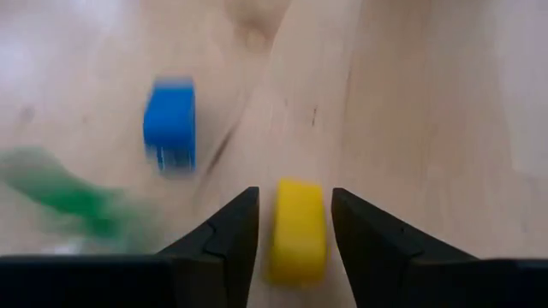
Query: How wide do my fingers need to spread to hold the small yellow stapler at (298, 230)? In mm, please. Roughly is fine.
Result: 19 mm.
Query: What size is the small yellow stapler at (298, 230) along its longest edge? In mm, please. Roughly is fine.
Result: 40 mm.
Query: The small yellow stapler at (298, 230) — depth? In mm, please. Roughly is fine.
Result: 94 mm.
